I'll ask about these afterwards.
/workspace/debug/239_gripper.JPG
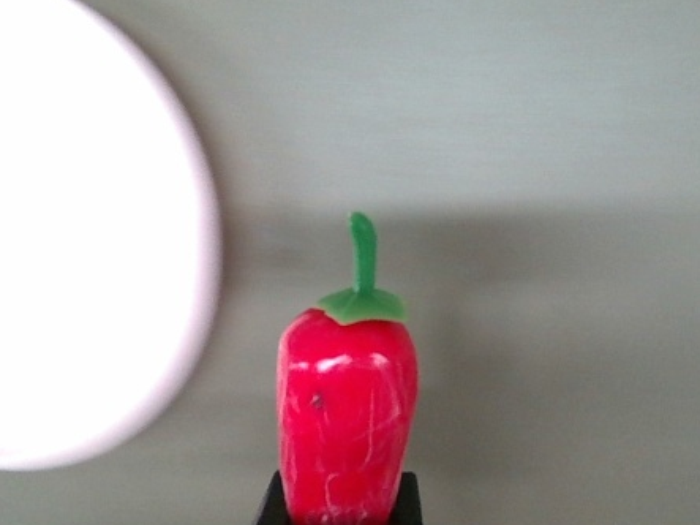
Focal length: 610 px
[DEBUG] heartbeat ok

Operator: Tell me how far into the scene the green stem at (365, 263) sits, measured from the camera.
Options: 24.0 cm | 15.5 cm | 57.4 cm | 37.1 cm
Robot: 15.5 cm
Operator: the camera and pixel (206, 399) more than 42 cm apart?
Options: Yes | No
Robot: No
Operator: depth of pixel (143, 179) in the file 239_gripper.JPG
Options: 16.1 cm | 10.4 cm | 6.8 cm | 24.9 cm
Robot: 24.9 cm
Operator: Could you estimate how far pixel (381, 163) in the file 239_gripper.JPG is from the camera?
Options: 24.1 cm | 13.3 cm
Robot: 24.1 cm
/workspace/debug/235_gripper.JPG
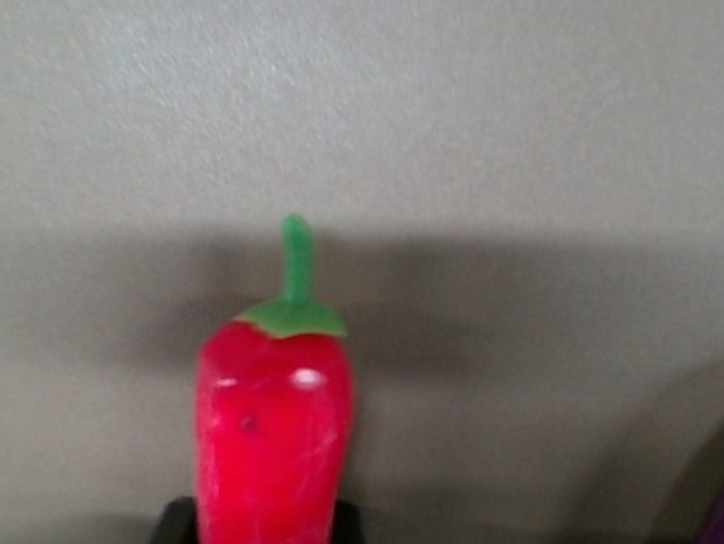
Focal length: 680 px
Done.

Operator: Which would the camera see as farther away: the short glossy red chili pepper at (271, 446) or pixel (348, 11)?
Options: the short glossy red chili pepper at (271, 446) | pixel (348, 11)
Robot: pixel (348, 11)
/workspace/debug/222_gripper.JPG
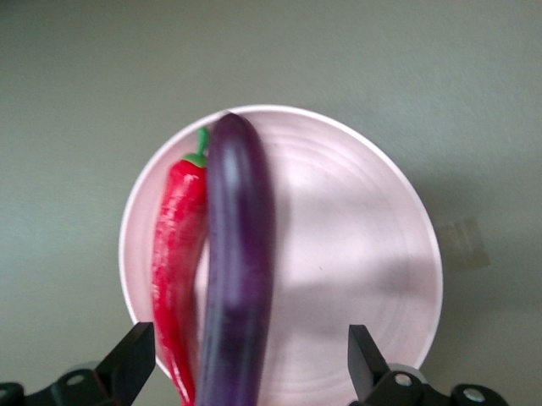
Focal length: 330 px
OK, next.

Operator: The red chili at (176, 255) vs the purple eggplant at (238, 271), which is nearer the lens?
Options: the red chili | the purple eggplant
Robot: the purple eggplant
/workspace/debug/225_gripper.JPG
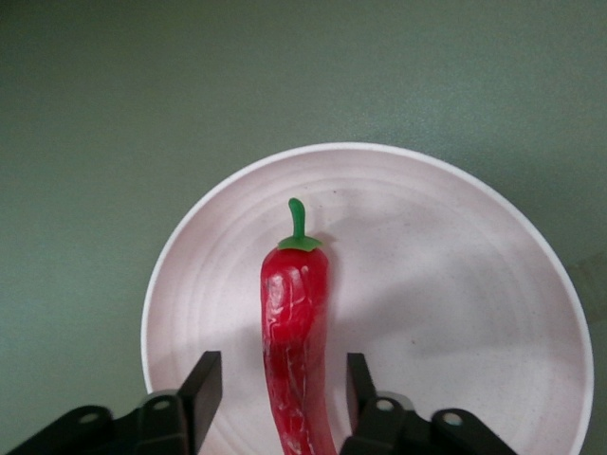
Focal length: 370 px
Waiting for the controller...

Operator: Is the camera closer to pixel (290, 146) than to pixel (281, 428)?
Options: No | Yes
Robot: No
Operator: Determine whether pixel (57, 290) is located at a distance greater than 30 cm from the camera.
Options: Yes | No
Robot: No
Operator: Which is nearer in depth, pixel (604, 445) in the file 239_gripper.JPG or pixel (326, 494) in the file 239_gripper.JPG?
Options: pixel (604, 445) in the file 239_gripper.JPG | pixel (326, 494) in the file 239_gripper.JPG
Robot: pixel (326, 494) in the file 239_gripper.JPG
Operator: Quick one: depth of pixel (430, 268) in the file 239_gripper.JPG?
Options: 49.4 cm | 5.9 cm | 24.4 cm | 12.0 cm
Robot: 24.4 cm
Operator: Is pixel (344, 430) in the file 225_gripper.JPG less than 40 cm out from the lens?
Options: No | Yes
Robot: Yes
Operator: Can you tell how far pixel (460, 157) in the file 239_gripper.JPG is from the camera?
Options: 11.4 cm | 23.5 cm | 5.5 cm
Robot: 23.5 cm
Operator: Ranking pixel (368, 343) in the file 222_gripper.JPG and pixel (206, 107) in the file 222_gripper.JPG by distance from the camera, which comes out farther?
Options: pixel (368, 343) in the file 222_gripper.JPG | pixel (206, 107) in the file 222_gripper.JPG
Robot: pixel (206, 107) in the file 222_gripper.JPG
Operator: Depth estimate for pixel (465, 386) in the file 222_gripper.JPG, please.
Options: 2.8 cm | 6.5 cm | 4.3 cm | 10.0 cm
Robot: 10.0 cm
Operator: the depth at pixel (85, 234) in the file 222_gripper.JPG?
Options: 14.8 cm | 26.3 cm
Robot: 26.3 cm
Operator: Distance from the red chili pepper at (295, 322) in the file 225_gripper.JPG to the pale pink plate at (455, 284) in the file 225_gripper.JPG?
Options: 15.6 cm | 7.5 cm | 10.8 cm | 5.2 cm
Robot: 7.5 cm
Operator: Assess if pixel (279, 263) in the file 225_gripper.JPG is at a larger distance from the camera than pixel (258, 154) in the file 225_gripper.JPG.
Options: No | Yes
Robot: No
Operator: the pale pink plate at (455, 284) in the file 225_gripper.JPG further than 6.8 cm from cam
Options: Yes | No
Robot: Yes
